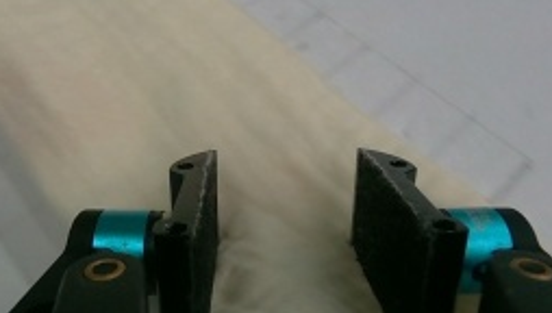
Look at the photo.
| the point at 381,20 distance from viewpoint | 16.2 centimeters. |
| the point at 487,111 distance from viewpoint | 14.5 centimeters. |
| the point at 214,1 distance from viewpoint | 16.0 centimeters. |
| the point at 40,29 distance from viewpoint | 14.7 centimeters. |
